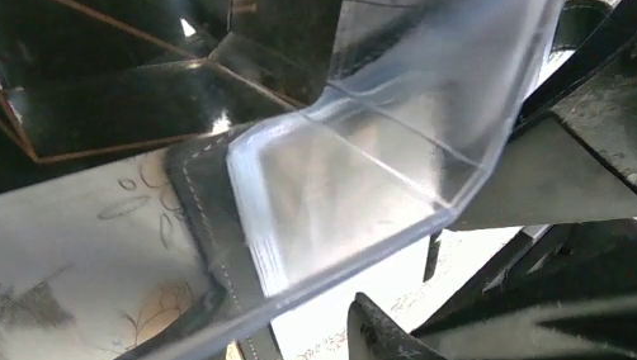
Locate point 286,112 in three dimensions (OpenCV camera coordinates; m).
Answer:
(-0.007, -0.015, 0.125)

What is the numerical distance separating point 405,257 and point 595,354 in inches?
4.42

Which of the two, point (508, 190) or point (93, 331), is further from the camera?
point (508, 190)

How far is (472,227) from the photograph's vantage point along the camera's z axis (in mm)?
176

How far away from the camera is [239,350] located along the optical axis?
17.2 cm

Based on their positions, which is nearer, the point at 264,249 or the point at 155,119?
the point at 155,119

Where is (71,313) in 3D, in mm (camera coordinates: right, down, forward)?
(-53, 29, 112)

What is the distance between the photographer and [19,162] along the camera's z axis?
8.9 centimetres

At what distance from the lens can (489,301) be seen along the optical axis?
0.414 ft

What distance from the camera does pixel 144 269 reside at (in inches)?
4.80

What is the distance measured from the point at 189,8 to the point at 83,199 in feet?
0.132

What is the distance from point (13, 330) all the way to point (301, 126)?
0.249ft

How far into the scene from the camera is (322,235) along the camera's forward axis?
6.22 inches

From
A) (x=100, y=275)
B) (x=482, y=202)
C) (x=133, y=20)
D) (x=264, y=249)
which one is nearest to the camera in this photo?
(x=133, y=20)

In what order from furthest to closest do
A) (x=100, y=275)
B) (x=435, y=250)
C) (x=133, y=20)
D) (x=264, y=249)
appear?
(x=435, y=250) → (x=264, y=249) → (x=100, y=275) → (x=133, y=20)

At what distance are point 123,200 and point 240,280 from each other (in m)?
0.048

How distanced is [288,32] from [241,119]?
0.81 inches

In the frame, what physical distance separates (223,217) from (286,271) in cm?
3.4

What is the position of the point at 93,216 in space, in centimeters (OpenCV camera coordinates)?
(-4.4, 0.7, 10.4)

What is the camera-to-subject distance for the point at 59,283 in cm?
10.6

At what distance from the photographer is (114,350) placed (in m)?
0.128

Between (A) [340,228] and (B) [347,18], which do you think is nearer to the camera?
(B) [347,18]

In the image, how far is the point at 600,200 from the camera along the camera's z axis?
0.162 metres
